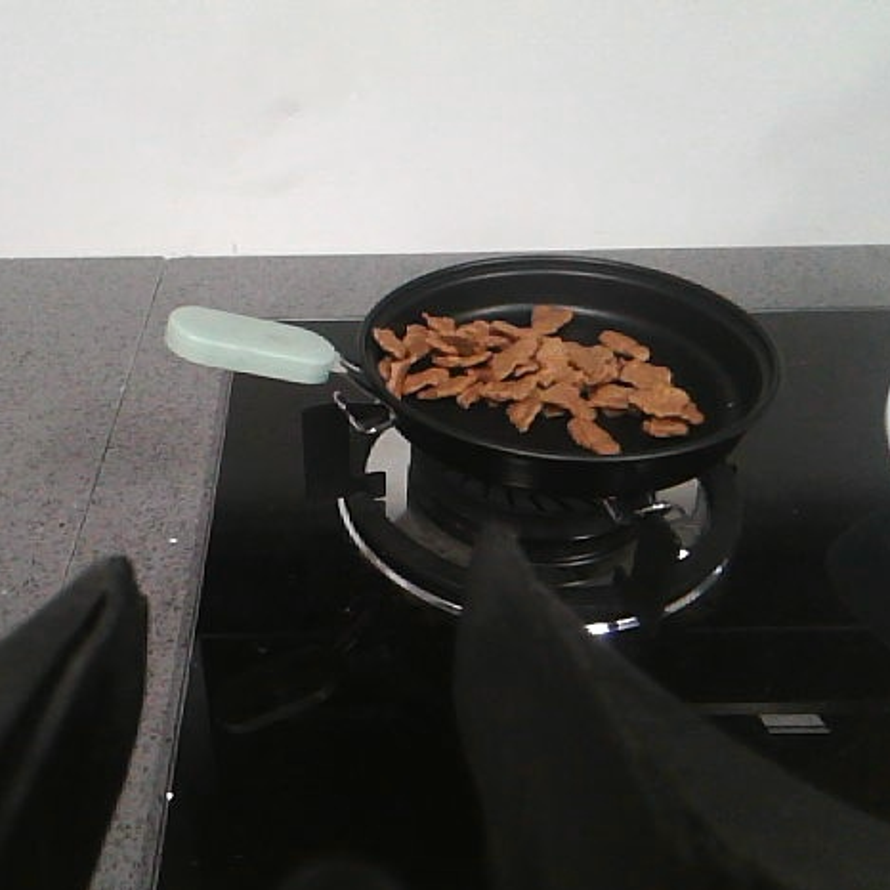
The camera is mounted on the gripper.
**Which thirds line could the pale green handle reach without crossing the centre of the frame: right or left?**
Left

**Which edge of the photo, right or left, is the pale green handle nearer to?**
Left

**If every pixel's y were replaced by height minus y, which side would the pan near (720, 354) land on, left or right?**
Right

